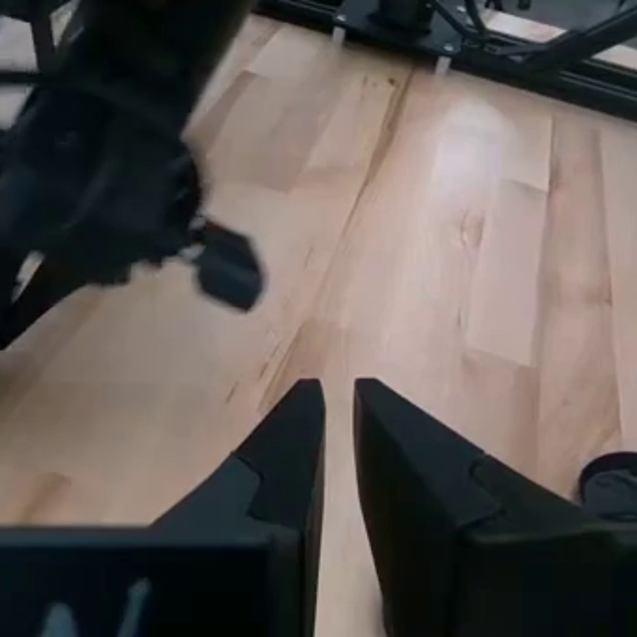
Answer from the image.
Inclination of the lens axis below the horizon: 48 degrees
